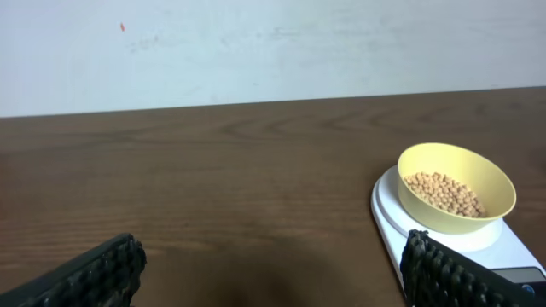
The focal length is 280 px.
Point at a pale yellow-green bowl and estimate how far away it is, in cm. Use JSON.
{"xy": [429, 158], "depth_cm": 35.6}
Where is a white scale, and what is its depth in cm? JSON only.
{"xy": [490, 246], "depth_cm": 30.5}
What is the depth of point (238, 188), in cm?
40.6
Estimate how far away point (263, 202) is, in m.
0.38
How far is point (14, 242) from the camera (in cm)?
33.6
